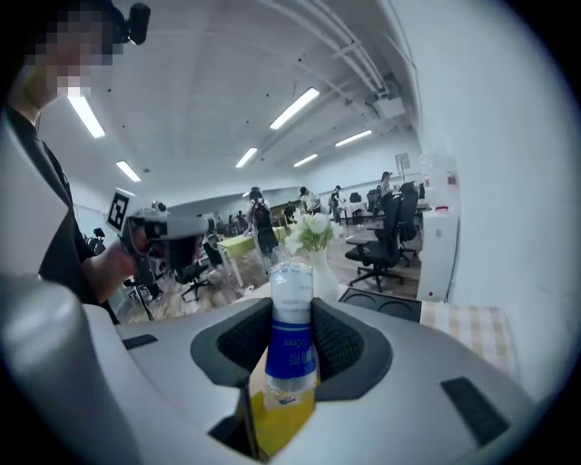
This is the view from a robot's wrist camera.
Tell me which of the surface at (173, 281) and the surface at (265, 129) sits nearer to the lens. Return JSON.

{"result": "surface at (173, 281)"}

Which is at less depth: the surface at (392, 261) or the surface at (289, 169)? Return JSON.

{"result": "surface at (392, 261)"}

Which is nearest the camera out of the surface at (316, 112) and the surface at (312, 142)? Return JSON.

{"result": "surface at (316, 112)"}

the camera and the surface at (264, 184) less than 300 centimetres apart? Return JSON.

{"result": false}

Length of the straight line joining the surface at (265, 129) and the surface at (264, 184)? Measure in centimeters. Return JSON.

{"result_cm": 225}

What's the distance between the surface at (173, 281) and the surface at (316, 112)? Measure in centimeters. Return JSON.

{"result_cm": 560}

